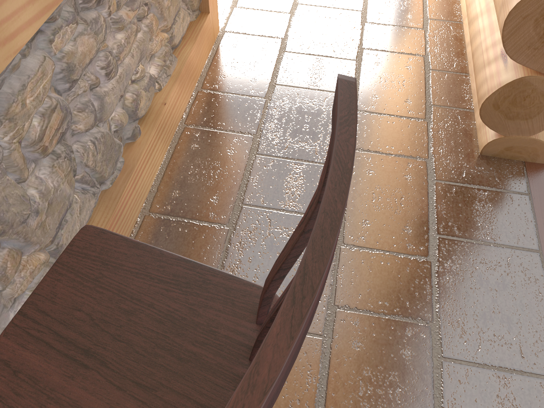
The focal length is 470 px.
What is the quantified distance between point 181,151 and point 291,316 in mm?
1967

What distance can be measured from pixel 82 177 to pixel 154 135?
19.7 inches

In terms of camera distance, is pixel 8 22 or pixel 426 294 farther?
pixel 426 294

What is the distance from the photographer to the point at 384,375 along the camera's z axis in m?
1.59

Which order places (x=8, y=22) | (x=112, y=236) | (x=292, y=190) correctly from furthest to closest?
(x=292, y=190), (x=8, y=22), (x=112, y=236)

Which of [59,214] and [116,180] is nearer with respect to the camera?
[59,214]

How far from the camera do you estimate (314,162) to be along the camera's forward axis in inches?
85.5

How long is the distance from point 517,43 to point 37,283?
1.86 m

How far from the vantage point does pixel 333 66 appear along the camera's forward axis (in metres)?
2.61

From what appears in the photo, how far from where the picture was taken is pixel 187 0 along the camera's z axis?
7.55ft

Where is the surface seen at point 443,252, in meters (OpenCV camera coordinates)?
(0.69, 0.19, 1.89)

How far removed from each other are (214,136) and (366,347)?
1.19 metres

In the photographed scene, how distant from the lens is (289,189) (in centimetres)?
207

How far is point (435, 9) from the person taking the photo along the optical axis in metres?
2.99

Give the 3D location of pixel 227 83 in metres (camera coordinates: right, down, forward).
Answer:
(-0.24, -0.64, 2.50)

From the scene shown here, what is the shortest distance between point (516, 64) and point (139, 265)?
1.78 m

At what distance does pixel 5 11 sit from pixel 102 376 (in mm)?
802

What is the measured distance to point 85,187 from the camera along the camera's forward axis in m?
1.62

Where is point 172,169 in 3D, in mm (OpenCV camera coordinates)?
(-450, -157, 2127)

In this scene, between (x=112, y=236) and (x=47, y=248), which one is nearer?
(x=112, y=236)

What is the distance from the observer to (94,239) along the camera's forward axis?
2.89ft

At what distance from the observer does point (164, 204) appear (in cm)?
201

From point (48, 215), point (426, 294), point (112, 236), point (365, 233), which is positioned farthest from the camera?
point (365, 233)
